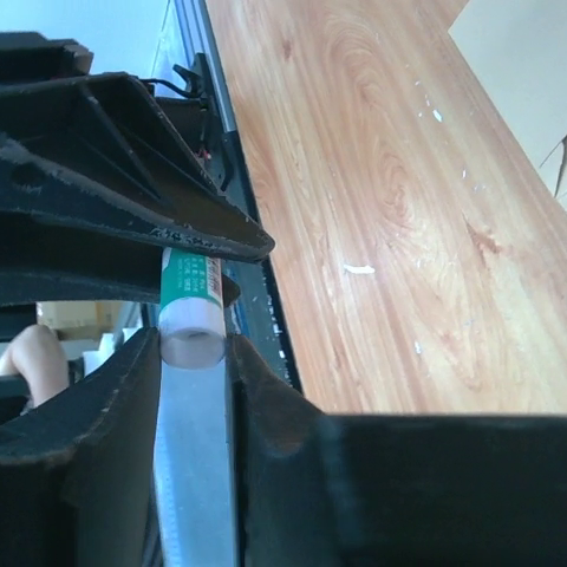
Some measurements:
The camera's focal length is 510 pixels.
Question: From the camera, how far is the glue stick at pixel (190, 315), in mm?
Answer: 140

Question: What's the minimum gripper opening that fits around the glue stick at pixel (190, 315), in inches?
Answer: 0.7

